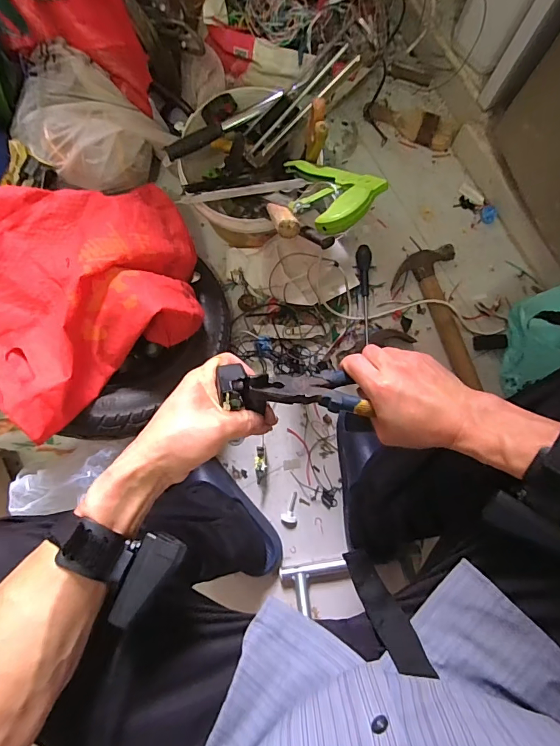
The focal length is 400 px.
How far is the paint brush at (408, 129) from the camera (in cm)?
79.3
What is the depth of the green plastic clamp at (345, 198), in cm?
56.6
